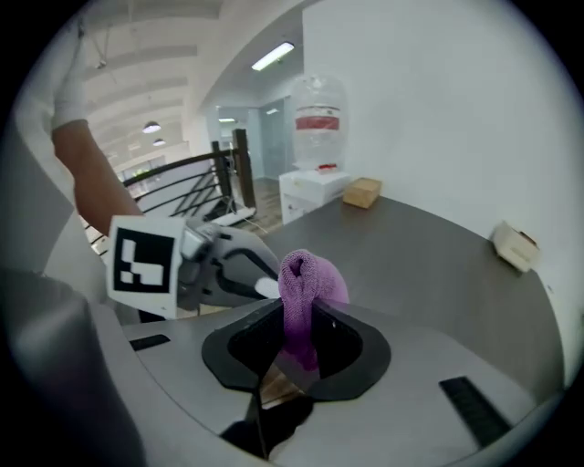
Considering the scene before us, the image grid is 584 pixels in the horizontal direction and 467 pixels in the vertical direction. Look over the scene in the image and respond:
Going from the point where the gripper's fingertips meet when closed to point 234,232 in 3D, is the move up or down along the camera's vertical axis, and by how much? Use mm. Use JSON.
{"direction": "up", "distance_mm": 52}

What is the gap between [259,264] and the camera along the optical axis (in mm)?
164

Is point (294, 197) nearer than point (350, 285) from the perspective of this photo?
No

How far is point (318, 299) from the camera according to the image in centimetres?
10.3

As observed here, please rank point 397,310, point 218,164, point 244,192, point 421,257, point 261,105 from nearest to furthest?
point 397,310 → point 421,257 → point 244,192 → point 218,164 → point 261,105

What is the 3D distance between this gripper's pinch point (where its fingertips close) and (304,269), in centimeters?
2.5

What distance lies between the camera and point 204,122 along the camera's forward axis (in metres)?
2.489

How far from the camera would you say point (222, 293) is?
0.136 meters

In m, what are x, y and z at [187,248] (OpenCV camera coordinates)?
(-0.093, 0.015, 0.097)

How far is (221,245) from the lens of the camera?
137 millimetres

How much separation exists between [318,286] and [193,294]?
12.7cm

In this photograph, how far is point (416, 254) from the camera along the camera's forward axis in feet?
0.997

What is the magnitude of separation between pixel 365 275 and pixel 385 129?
0.676 metres

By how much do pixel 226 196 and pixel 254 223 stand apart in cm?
56.3

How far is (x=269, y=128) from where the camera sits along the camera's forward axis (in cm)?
328.0

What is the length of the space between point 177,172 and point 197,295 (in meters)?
2.496

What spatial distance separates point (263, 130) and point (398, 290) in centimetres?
463.8

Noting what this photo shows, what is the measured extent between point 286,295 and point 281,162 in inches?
156.23

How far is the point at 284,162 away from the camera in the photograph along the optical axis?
3475 mm

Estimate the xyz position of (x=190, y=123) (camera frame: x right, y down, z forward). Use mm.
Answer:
(-2996, -2987, 2623)

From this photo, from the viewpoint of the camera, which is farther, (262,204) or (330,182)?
(262,204)

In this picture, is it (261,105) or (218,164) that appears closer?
(218,164)

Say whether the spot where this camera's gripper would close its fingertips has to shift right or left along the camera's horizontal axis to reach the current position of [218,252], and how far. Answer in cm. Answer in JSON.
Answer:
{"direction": "left", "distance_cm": 7.9}

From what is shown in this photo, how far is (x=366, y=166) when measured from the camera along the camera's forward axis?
2.116 ft

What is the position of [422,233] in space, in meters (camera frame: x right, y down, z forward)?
(0.422, 0.010, 0.376)

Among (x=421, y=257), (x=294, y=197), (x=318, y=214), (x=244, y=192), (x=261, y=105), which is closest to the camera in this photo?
(x=421, y=257)

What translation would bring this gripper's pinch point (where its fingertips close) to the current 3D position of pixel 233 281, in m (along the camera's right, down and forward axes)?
(-0.071, 0.008, 0.044)
